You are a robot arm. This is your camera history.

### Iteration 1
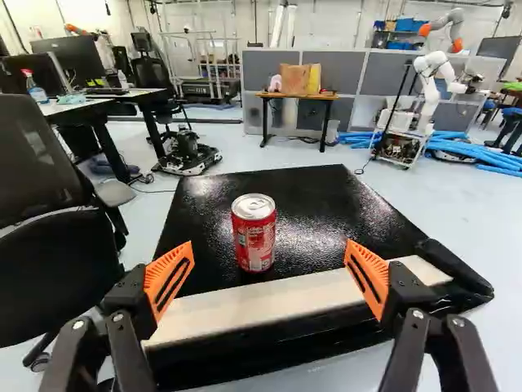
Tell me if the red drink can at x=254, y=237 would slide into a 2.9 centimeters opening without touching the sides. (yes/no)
No

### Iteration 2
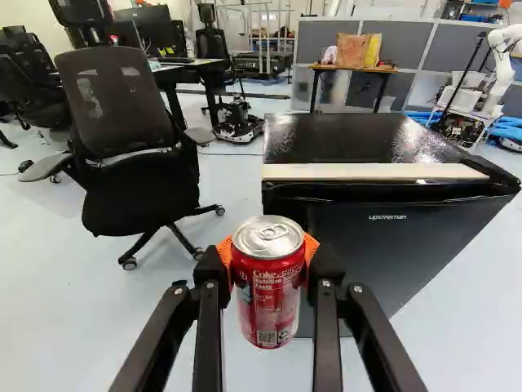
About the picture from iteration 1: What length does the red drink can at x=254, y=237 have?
The true length of the red drink can at x=254, y=237, not its pixel size, is 11.2 centimeters.
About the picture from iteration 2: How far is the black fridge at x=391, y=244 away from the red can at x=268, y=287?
Between the black fridge at x=391, y=244 and the red can at x=268, y=287, the distance is 38.5 centimeters.
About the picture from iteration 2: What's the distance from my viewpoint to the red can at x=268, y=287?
The red can at x=268, y=287 lies at roughly 14.3 centimeters from the camera.
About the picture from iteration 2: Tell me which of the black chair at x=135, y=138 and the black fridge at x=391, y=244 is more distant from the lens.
Of the pair the black chair at x=135, y=138 and the black fridge at x=391, y=244, the one farther out is the black chair.
